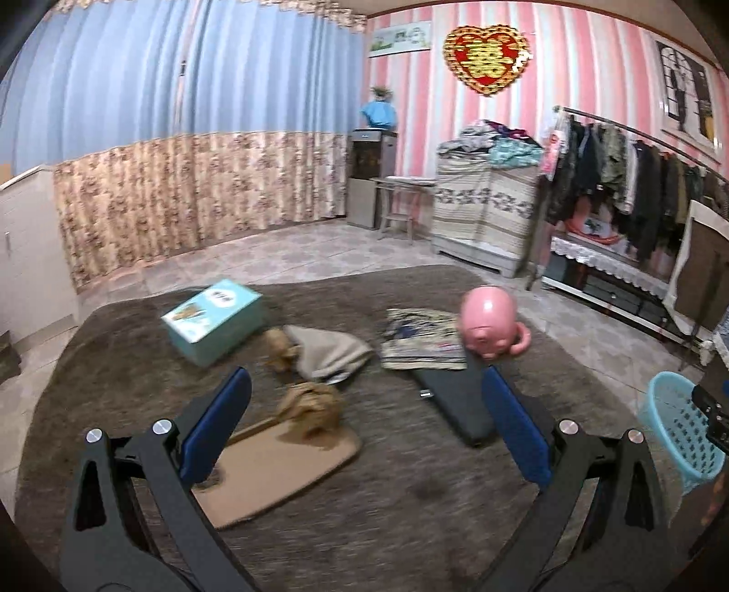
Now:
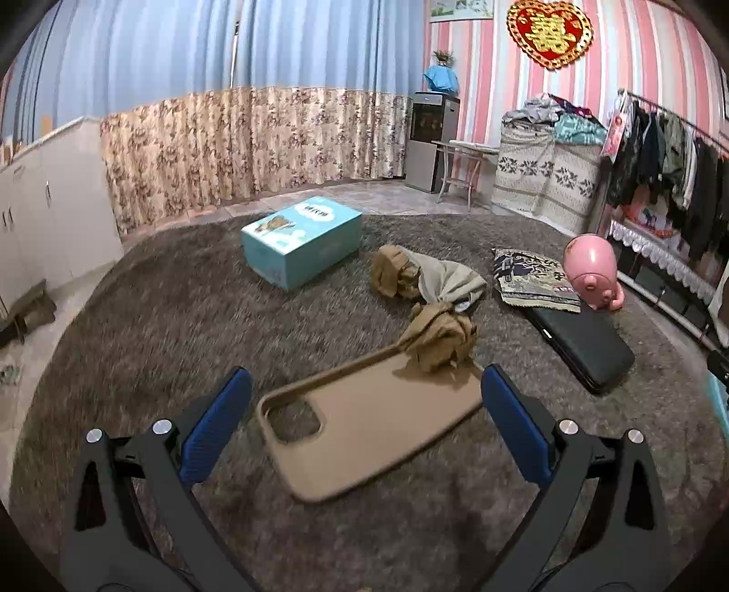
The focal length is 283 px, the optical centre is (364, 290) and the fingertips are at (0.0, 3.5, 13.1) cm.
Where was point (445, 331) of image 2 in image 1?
[305, 408]
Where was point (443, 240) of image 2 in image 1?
[341, 306]
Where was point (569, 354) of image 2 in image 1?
[447, 411]
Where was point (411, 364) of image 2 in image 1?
[295, 429]
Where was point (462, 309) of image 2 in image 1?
[337, 381]
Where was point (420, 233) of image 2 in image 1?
[319, 302]
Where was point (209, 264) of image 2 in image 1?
[144, 344]
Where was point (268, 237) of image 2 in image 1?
[182, 326]
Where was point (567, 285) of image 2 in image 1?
[454, 342]
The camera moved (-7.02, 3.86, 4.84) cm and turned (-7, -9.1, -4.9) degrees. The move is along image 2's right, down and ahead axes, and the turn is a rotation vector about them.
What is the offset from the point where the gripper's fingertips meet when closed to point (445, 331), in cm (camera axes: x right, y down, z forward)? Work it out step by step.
Match in image 1: (305, 408)
Lens distortion: too large to triangulate
Depth by eye ≈ 17.2 cm
Right of the camera ≈ 5.1 cm
Down from the camera ≈ 2.6 cm
From the fingertips = (right, down, depth) − fingertips = (5.1, 2.6, 17.2) − (0.0, 3.5, 13.1) = (5.1, -0.9, 4.1) cm
Would the fingertips close on that exact spot? no
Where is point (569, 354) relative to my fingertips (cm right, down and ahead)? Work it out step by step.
Match in image 1: (447, 411)
Lens distortion: too large to triangulate
Depth by eye ≈ 18.9 cm
Right of the camera ≈ 17.5 cm
Down from the camera ≈ 5.5 cm
From the fingertips = (right, down, depth) − fingertips = (17.5, 5.5, 18.9) − (0.0, 3.5, 13.1) = (17.5, 2.0, 5.8) cm
Would the fingertips close on that exact spot? no
